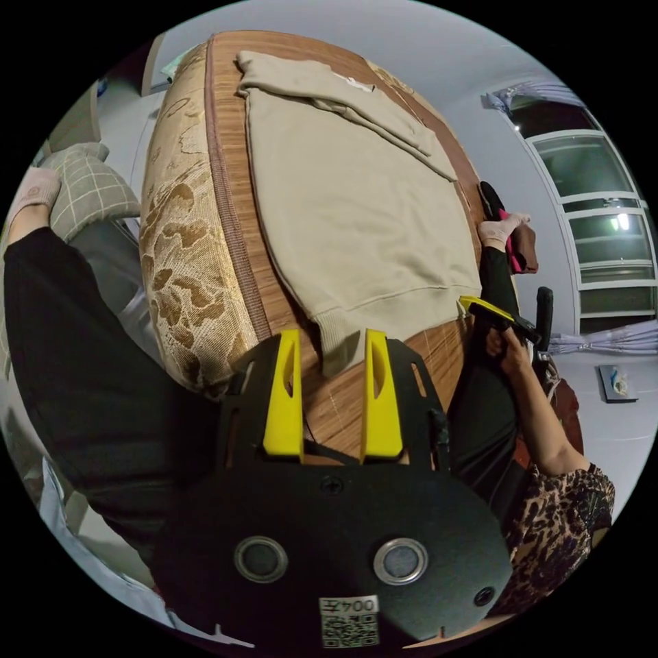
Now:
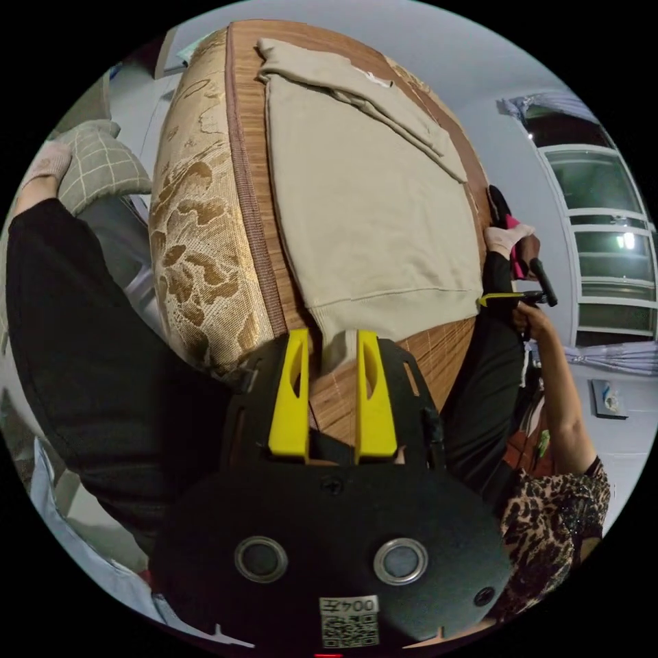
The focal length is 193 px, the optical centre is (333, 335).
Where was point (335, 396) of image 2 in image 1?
[331, 410]
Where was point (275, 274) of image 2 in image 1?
[260, 292]
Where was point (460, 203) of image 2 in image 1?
[451, 201]
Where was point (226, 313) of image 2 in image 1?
[214, 334]
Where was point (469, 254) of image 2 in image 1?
[464, 252]
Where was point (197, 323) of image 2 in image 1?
[187, 345]
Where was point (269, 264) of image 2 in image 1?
[253, 282]
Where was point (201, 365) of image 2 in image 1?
[195, 387]
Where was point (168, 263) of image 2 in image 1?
[158, 287]
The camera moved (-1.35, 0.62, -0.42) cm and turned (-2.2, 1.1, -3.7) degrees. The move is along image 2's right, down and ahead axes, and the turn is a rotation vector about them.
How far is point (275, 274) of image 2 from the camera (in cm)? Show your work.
Match in image 1: (260, 292)
Lens distortion: small
With the camera's turn undone = (260, 292) rotated by (2.2, -1.1, 3.7) degrees = (258, 279)
Shift in x = 258 - 275 = -17 px
Pixels from centre = 258 - 333 = -75 px
Depth = (focal length · move right - pixels from centre · move ahead) / shift = (193 · (-1.35) - (-75) · (-0.42)) / (-17) = (-260.55 - 31.5) / (-17) = -292.05 / (-17) = 17.2 cm
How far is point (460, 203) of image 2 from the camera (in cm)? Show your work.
Match in image 1: (451, 201)
Lens distortion: too large to triangulate
Depth by eye ≈ 37.1 cm
